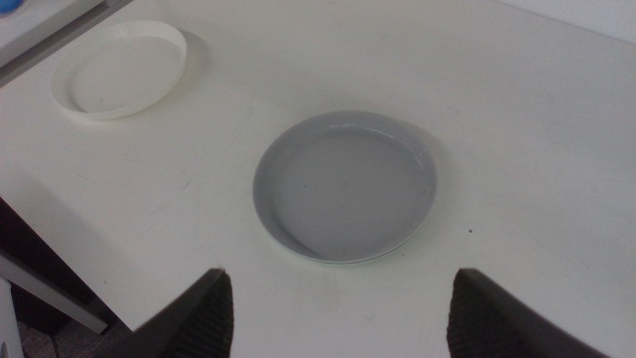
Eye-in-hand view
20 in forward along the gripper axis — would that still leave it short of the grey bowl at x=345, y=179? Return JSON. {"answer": false}
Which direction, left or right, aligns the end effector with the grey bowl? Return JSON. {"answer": "right"}
